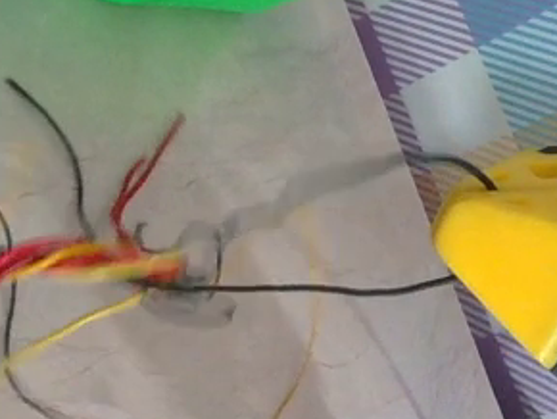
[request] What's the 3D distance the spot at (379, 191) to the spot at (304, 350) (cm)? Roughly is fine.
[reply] 21 cm
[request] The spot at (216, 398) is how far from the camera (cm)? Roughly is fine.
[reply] 39 cm
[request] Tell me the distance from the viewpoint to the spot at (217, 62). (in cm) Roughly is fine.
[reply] 51 cm
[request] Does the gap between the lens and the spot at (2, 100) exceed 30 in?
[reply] nope
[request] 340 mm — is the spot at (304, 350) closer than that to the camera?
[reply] nope
